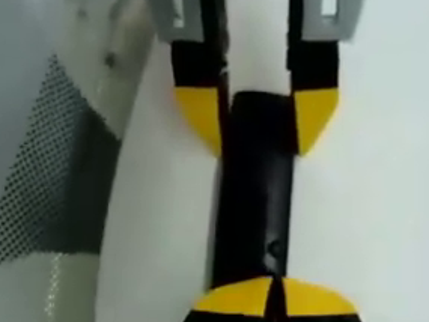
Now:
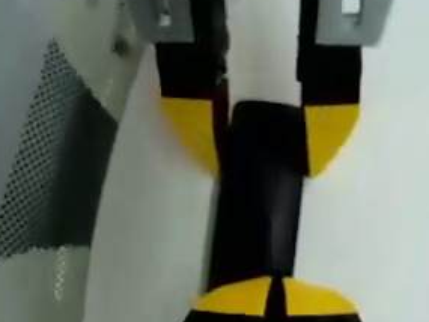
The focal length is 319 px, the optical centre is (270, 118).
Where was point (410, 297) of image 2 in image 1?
[397, 267]
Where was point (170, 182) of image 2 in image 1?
[177, 169]
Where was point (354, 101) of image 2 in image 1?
[334, 86]
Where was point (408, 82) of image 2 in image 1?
[385, 77]
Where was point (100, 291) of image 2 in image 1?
[111, 274]
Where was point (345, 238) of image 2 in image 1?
[334, 214]
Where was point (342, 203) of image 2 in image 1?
[330, 183]
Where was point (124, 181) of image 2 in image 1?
[133, 170]
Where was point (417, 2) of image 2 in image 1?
[392, 7]
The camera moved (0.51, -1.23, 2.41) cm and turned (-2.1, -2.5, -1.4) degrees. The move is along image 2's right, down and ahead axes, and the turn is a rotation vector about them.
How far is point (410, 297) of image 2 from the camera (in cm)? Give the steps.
Same point in image 1: (397, 267)
Lens distortion: too large to triangulate
Estimated depth ≈ 14.5 cm
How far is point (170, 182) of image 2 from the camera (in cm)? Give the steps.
Same point in image 1: (177, 169)
Lens distortion: too large to triangulate
Estimated depth ≈ 16.5 cm
